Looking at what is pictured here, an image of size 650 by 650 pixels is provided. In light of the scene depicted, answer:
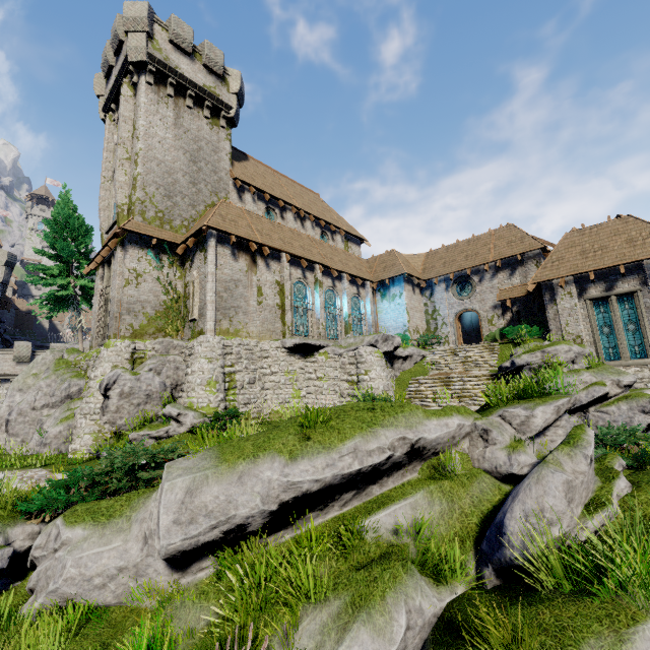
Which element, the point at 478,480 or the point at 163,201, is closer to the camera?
the point at 478,480

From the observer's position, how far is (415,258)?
97.4 feet

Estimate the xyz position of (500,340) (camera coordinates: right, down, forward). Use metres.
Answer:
(11.83, 1.06, 21.94)

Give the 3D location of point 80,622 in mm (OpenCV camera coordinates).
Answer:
(-4295, 5224, 5715)

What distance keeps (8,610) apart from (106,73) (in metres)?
28.8

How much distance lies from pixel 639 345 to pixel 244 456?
20.3 metres

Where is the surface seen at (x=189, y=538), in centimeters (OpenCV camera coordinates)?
(-236, 372, 565)

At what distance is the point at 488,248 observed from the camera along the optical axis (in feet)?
82.4

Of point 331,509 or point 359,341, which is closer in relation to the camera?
point 331,509

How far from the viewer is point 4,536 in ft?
21.6

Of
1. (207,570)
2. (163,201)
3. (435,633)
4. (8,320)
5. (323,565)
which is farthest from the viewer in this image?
(8,320)

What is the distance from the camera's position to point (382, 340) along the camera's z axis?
18.0 meters

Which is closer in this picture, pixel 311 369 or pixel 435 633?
pixel 435 633

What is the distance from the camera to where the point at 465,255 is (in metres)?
26.2

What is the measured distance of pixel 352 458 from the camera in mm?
6398

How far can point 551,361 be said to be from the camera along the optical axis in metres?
14.4

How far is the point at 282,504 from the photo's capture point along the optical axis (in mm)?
6051

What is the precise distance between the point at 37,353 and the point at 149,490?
39904 mm

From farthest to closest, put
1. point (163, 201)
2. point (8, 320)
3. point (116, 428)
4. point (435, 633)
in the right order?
point (8, 320) → point (163, 201) → point (116, 428) → point (435, 633)

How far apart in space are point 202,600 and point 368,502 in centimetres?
342

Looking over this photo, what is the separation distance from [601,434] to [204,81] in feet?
90.8

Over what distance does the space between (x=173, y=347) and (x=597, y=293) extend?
75.7 feet

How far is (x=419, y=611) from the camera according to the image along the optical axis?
470cm
